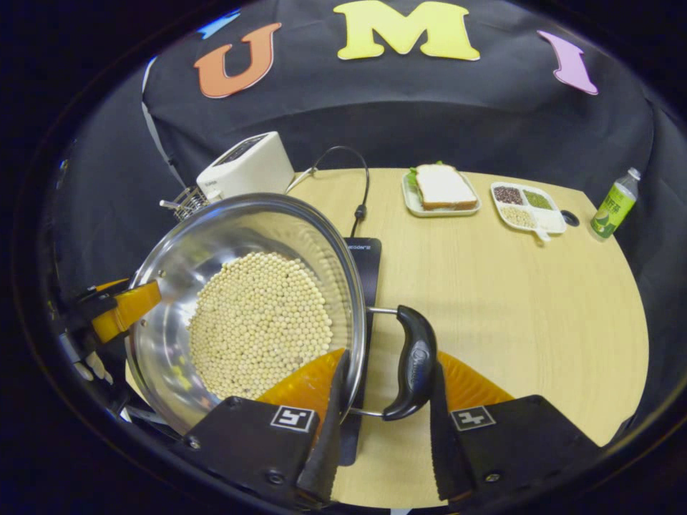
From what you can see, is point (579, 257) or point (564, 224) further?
point (564, 224)

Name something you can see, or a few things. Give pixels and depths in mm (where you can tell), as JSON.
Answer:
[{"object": "green bottle", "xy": [612, 204]}, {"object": "sandwich plate", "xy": [442, 189], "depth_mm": 393}, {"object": "divided dish", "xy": [527, 206], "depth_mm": 350}]

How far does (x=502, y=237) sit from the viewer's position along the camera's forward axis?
33.6 centimetres

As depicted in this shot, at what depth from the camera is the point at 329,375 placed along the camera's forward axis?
0.106 metres

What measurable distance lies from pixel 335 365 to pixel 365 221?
0.348 meters

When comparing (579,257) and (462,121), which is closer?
(579,257)

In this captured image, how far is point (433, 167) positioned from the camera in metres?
0.445

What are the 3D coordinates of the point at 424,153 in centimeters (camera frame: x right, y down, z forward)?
(21.9, -34.4, 57.3)

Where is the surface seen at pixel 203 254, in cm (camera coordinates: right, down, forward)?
(-16.5, -0.5, 23.5)

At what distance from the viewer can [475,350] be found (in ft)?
0.767

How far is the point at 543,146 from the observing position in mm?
403

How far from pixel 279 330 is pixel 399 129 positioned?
0.617m

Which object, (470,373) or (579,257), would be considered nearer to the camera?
(470,373)

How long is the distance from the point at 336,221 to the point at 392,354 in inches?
11.54

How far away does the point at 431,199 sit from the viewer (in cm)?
38.2

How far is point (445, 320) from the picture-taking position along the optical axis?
273 mm

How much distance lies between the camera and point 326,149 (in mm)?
628

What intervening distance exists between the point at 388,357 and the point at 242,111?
2.593 feet
